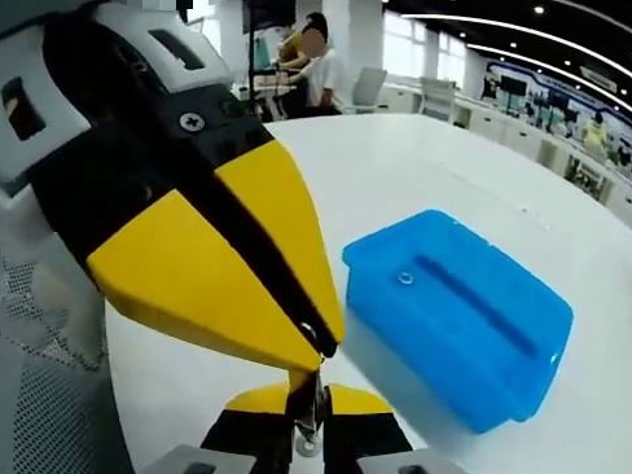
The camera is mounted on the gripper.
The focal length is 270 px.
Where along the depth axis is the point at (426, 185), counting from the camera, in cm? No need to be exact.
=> 42 cm
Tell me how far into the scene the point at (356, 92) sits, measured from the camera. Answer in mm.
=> 1921 mm
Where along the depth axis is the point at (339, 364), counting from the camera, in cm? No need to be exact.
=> 17 cm
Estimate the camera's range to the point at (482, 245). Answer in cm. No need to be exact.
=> 21 cm
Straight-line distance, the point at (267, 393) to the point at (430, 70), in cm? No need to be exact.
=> 575 cm
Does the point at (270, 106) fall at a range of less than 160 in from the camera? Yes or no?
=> yes
